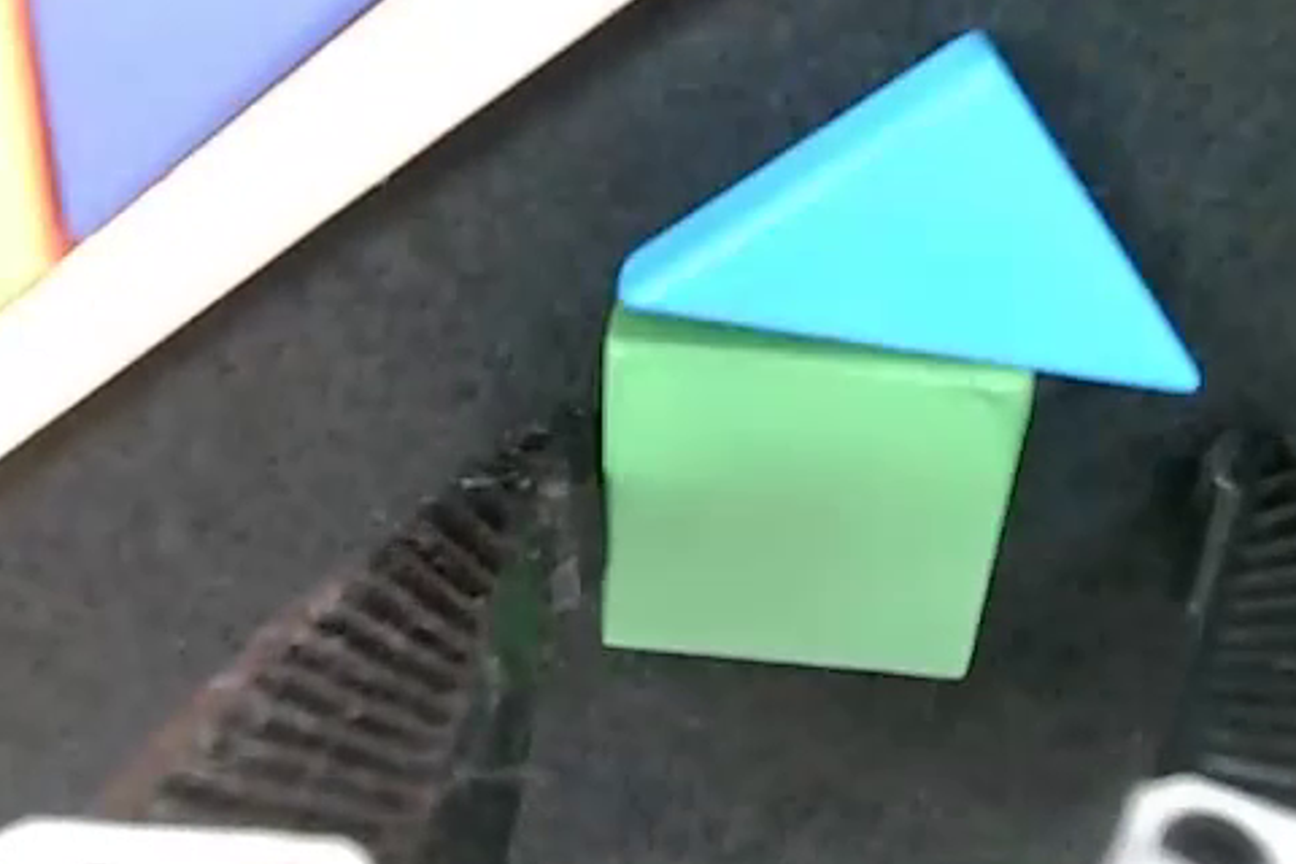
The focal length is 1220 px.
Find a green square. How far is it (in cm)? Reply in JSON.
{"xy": [808, 490], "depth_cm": 11.4}
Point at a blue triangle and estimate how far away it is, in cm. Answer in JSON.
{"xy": [930, 225], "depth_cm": 9.8}
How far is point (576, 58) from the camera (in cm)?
9.9
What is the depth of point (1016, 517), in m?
0.120
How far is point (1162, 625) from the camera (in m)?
0.126
